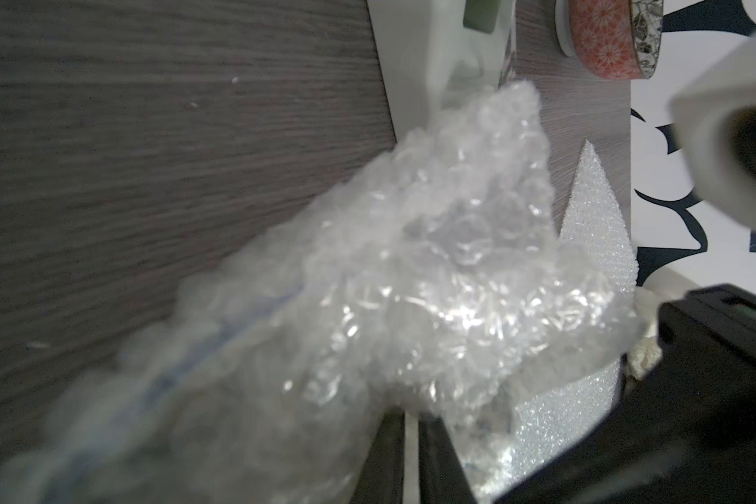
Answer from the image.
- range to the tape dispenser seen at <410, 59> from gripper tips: 0.12 metres
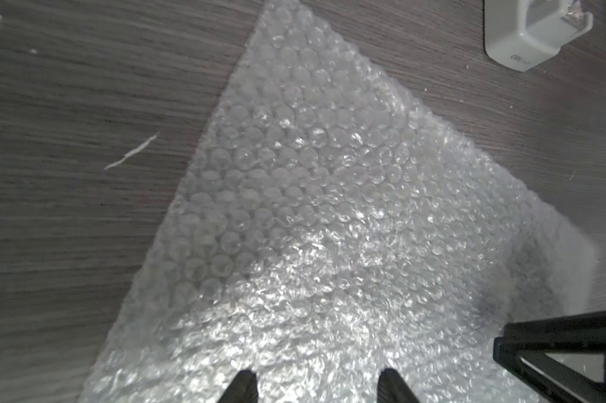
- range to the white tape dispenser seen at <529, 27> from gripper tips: 0.23 metres
